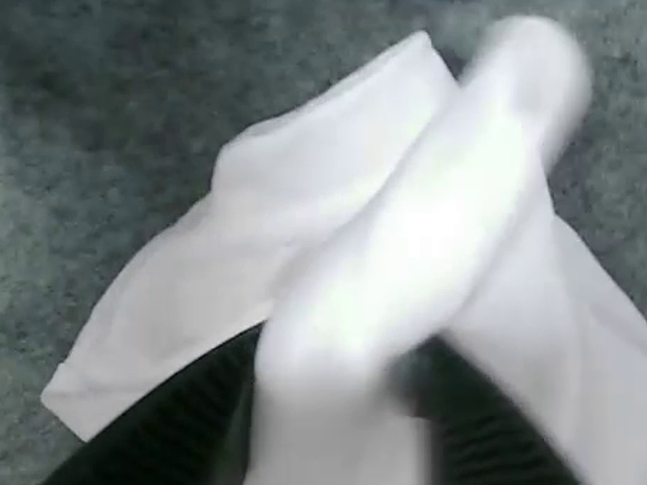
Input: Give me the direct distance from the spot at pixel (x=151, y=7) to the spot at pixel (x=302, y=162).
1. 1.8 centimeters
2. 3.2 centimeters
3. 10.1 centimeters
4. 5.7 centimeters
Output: 4
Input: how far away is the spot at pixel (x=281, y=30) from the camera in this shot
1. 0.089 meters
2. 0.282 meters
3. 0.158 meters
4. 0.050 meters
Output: 3
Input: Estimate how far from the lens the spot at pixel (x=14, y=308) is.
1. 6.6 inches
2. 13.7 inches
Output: 1
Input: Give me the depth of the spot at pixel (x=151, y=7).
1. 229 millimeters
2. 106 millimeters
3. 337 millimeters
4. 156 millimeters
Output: 4
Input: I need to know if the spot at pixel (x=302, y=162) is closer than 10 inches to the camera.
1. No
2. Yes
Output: 2
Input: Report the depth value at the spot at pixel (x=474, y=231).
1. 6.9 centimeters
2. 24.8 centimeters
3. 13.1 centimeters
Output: 3
